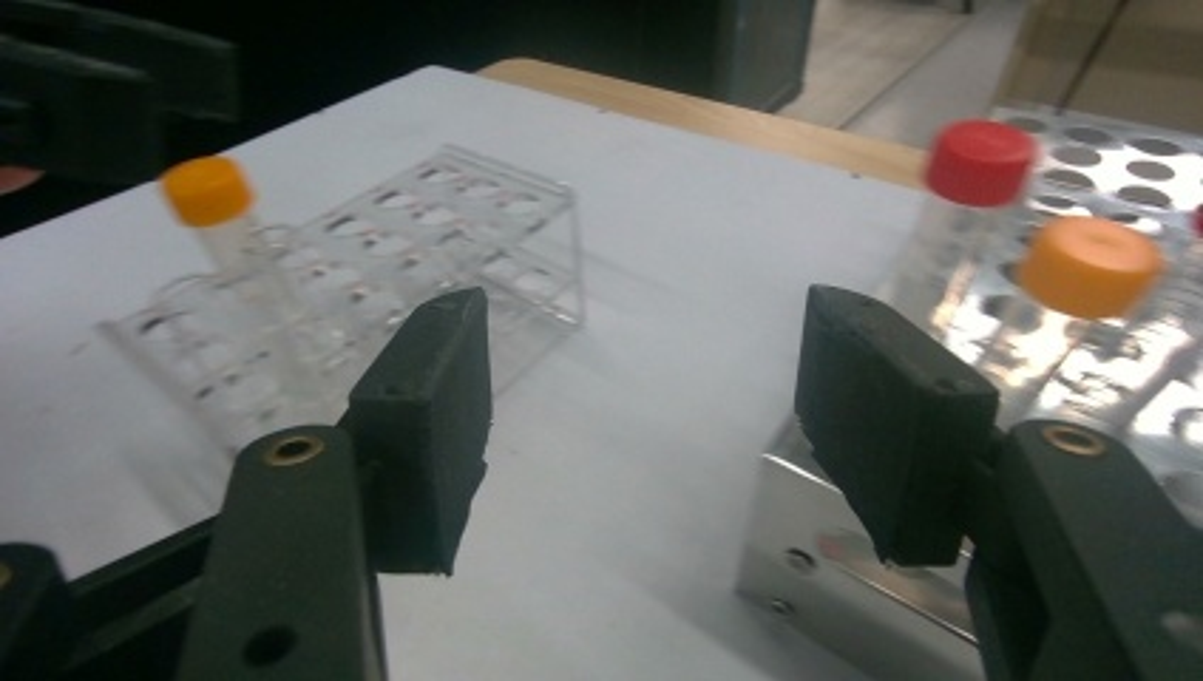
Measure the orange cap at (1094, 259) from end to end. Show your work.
Actual size ≈ 2.1 cm
Edge pixels: (1068, 313), (1114, 221)
Size in pixels = sqrt((1114 - 1068)^2 + (313 - 221)^2) = 103 px
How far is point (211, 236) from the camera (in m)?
0.170
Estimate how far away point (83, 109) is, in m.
0.129
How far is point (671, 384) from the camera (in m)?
0.267
